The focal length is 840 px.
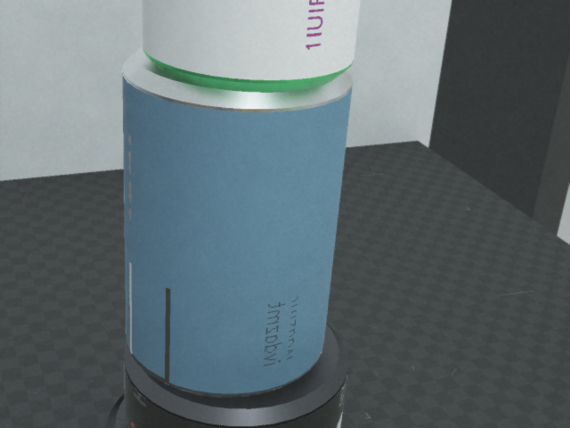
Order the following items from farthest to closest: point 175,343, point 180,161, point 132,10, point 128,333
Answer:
point 132,10 > point 128,333 > point 175,343 > point 180,161

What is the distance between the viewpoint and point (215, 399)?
290 mm

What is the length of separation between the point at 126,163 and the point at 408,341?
0.759 feet

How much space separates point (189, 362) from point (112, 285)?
213mm

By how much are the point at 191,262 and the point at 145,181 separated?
29 mm

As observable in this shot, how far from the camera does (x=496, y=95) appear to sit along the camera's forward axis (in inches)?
70.37

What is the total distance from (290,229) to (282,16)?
0.068 metres

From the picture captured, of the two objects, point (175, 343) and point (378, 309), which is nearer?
point (175, 343)

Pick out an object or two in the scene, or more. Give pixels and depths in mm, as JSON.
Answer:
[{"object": "can", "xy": [229, 228], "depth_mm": 257}]

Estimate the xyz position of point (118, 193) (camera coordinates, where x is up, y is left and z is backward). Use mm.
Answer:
(14, 116, -592)

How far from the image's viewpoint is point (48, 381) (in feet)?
1.318

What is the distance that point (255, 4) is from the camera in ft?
0.742

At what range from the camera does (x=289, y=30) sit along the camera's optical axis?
23.2cm

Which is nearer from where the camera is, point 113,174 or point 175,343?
point 175,343

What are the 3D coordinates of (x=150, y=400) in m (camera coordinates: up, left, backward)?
(-0.065, 0.046, -0.293)

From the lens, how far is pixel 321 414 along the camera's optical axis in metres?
0.299

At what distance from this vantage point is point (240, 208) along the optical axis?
254mm

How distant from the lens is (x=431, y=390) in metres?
0.416
